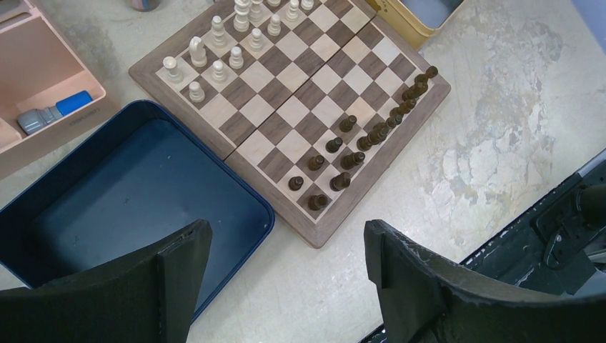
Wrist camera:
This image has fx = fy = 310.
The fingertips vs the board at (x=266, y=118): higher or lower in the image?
lower
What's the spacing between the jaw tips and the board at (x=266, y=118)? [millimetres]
around 225mm
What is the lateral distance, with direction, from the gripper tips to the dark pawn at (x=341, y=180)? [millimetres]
right: 45mm
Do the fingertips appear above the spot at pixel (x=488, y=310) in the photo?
yes
